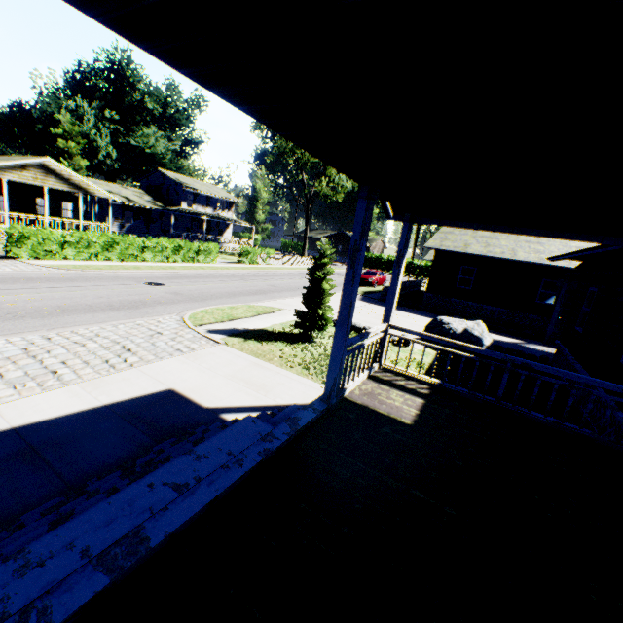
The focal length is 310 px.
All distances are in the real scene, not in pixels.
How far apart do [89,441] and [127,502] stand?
289cm

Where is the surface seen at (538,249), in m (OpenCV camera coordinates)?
(15.77, -4.29, 21.61)

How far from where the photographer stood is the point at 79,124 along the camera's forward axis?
46.8 meters

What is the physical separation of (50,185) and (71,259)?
1121 cm

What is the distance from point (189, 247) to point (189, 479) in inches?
1030

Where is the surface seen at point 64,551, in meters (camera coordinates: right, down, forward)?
(-1.86, 1.81, 2.35)

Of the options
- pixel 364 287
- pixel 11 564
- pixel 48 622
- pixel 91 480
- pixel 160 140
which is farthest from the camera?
pixel 160 140

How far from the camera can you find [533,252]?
2112cm

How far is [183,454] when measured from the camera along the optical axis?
3.51m

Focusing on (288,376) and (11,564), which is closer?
(11,564)

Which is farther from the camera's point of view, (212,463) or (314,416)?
(314,416)

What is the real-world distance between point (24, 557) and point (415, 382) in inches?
248

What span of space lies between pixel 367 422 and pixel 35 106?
6641 centimetres

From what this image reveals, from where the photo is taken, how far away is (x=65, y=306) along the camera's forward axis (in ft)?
36.5

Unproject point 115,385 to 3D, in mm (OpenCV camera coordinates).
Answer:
(-4189, 1590, 6652)

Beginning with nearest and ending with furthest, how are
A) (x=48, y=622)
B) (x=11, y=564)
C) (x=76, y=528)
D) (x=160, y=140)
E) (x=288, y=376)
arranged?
(x=48, y=622) → (x=11, y=564) → (x=76, y=528) → (x=288, y=376) → (x=160, y=140)

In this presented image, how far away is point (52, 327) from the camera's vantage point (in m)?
9.07

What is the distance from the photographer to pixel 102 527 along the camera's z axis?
8.43ft

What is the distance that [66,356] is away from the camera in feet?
24.4

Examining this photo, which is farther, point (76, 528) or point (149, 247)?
point (149, 247)

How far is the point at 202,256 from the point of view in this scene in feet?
91.8

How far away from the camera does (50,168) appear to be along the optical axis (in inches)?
997

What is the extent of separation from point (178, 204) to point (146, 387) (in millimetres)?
44395
